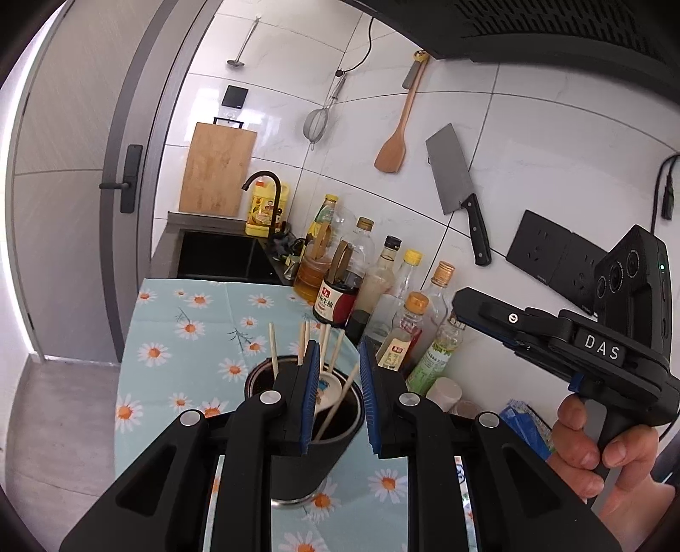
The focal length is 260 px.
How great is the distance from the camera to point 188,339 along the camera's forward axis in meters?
0.418

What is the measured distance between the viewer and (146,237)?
875 mm

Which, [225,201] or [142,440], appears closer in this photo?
[142,440]

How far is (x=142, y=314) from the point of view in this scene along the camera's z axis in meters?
0.416

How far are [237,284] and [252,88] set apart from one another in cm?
77.8

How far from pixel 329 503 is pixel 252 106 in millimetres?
1176

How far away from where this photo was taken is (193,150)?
2.580 feet

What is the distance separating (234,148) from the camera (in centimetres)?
86.5

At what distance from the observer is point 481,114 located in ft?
1.232

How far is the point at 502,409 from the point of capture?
13.26 inches

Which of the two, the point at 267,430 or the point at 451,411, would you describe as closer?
the point at 267,430

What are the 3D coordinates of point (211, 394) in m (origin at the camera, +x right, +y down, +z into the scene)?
(-0.197, 0.167, 0.337)

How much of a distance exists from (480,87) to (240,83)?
85.6 centimetres

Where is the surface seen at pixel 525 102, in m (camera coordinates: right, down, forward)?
(0.327, -0.322, 0.292)

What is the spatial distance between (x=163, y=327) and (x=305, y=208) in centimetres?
72.4

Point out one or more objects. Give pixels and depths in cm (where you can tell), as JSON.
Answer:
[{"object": "white ceramic spoon", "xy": [330, 393], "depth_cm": 24.3}, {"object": "table", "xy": [179, 340], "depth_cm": 40.6}, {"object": "dark utensil holder", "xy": [315, 442]}]

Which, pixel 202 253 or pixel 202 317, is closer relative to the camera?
pixel 202 317

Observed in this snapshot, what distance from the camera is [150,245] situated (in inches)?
35.42
